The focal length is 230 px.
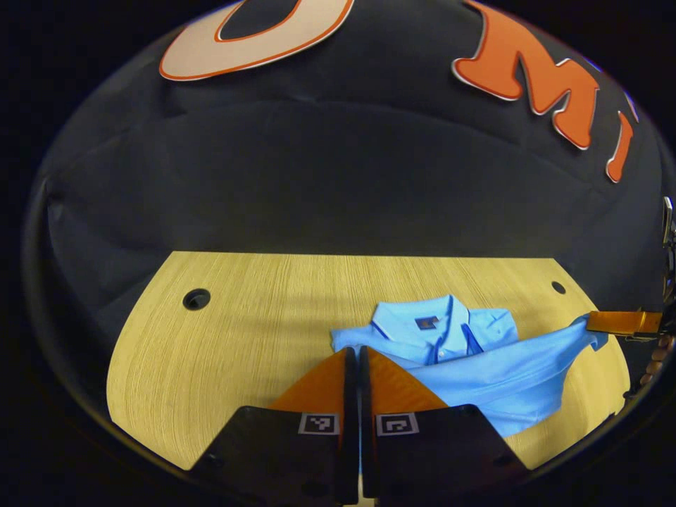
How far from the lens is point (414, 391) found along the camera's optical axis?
8.2 cm

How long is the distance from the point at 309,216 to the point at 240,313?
0.676ft

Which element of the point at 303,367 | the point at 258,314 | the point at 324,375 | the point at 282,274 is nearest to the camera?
the point at 324,375

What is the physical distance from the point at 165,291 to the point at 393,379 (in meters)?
0.43

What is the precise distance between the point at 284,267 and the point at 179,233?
231 millimetres

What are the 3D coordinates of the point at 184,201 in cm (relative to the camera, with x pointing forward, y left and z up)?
(31.0, 26.1, 10.0)

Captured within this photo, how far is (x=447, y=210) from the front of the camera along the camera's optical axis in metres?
0.35

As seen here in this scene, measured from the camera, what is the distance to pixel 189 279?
14.40 inches

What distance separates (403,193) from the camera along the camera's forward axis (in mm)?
323

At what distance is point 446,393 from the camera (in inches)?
7.03

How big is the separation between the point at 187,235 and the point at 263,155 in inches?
9.54

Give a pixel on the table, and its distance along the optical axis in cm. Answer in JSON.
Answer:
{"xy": [245, 332], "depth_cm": 29.2}

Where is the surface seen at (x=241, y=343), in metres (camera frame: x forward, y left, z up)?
(0.273, 0.138, -0.142)

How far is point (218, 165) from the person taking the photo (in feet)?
0.89

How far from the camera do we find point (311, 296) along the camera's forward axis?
36.5cm

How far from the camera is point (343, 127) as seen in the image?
0.24 meters

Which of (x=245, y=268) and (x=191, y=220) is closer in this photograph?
(x=191, y=220)

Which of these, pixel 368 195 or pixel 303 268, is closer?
pixel 368 195
